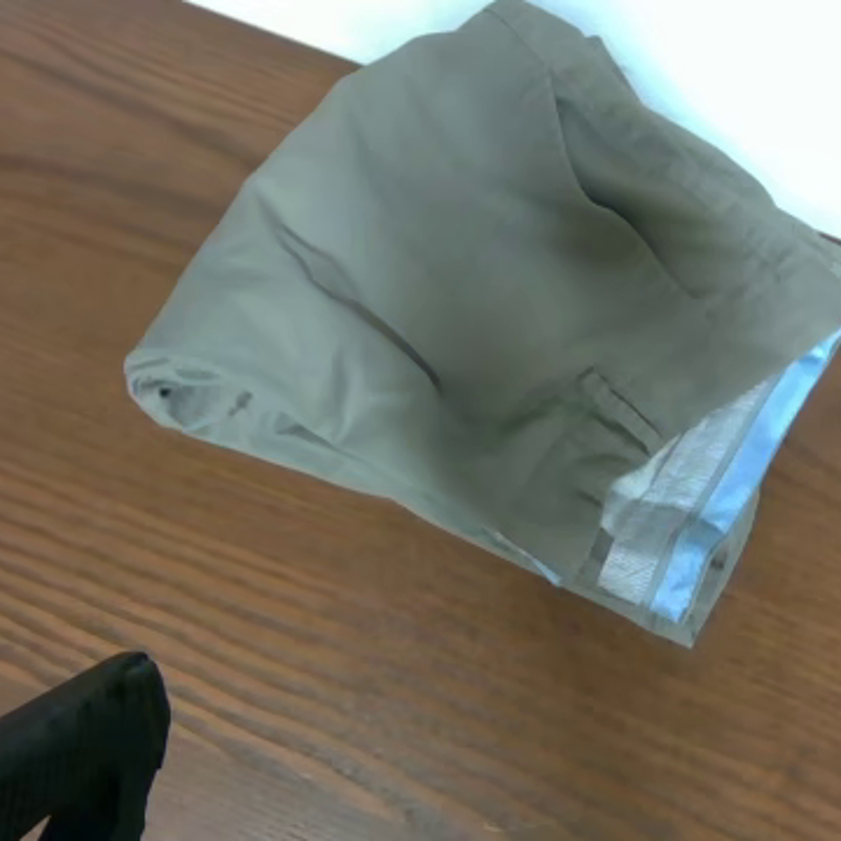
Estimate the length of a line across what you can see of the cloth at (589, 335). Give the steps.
Real size ≈ 26.4 cm
Endpoints: (260, 171), (782, 432)
Size in the image = √((782 − 260)² + (432 − 171)²) = 584 px
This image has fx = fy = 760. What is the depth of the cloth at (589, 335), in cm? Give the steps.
Distance = focal length × real size / size in the image = 760 × 26.4 / 584 = 34.4 cm
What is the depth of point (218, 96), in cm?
41.8
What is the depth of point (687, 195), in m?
0.369
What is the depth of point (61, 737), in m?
0.075
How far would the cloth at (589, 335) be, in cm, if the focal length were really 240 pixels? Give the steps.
Distance = focal length × real size / size in the image = 240 × 26.4 / 584 = 10.8 cm
